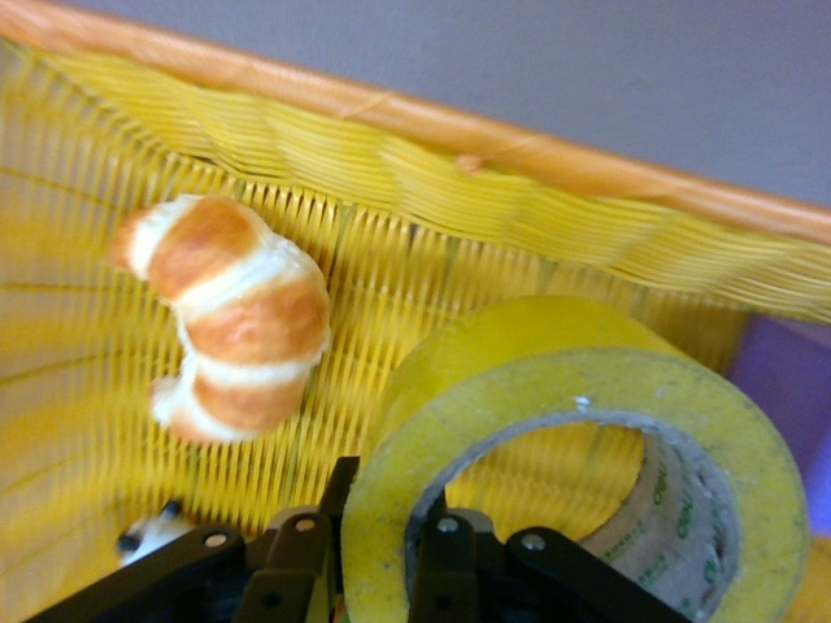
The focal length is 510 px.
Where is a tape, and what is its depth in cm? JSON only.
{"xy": [703, 518], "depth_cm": 13.2}
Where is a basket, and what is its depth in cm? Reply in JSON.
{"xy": [434, 213], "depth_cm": 19.9}
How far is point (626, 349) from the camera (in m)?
0.10
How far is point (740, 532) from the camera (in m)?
0.12
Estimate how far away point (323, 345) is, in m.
0.20
